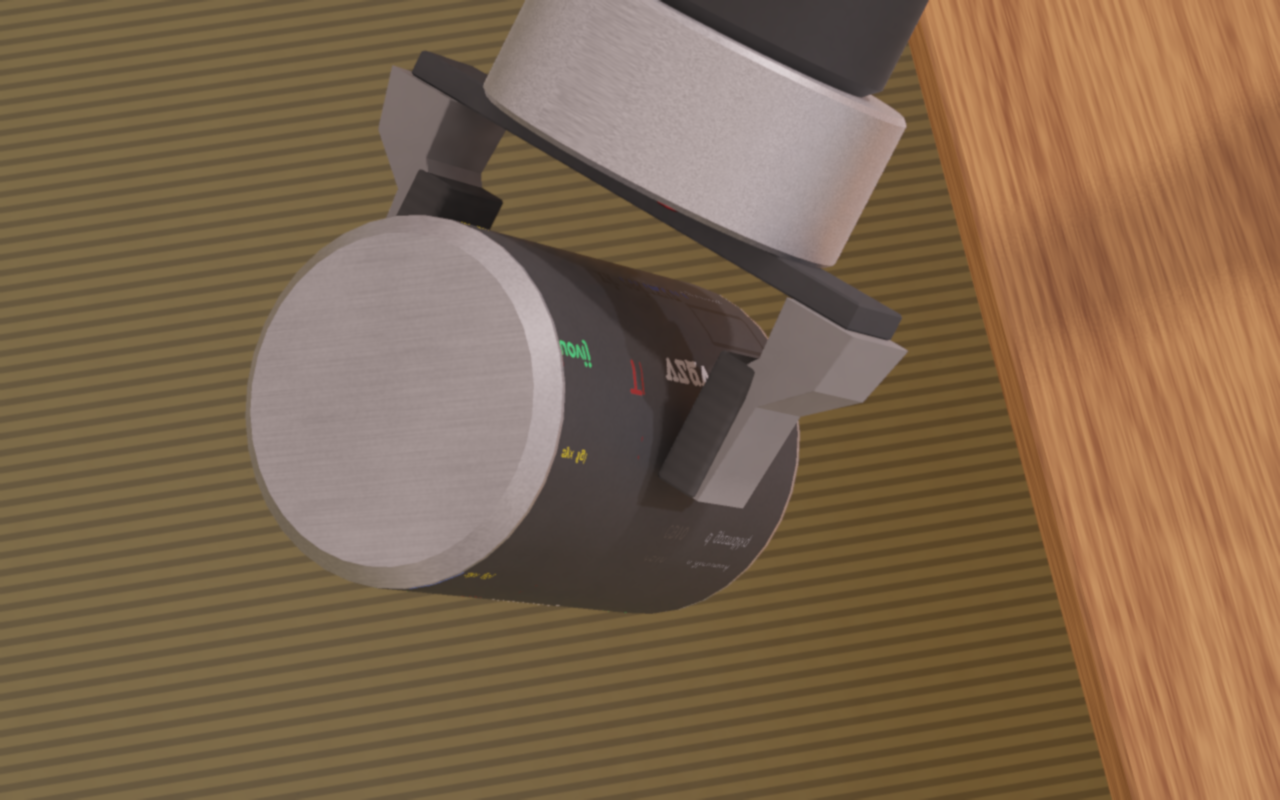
distance from camera to the can at column 498, row 421 (centimeters) ... 71.6
spatial distance the can at column 498, row 421 to the surface at column 331, row 339 (centimeters) ... 4.3
real distance the surface at column 673, row 96 to the surface at column 457, row 605 (centimeters) ... 117.8
nearer the camera, the surface at column 331, row 339 or the surface at column 1103, row 676 ... surface at column 331, row 339
lens-to-surface at column 514, row 556 distance (centimeters) ... 72.7
